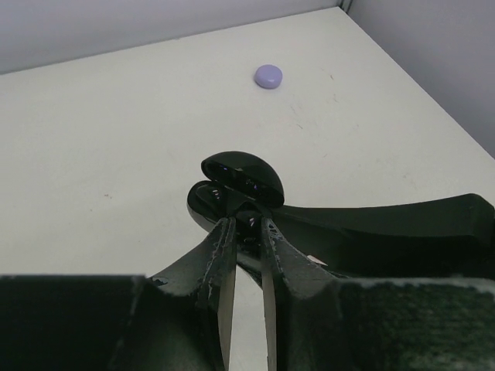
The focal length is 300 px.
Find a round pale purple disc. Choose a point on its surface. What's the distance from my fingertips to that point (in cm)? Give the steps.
Where the fingertips would meet: at (248, 225), depth ~ 14.9 cm
Round pale purple disc: at (268, 75), depth ~ 54.2 cm
Forward = object depth - fingertip depth = 54.2 - 14.9 = 39.3 cm
Right of the fingertips ~ 3.7 cm
Down from the fingertips ~ -22.1 cm
Straight-line distance = sqrt(forward**2 + right**2 + down**2) = sqrt(39.3**2 + 3.7**2 + (-22.1)**2) = 45.2 cm
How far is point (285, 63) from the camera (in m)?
0.593
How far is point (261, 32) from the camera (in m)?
0.635
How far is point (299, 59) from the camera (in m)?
0.604
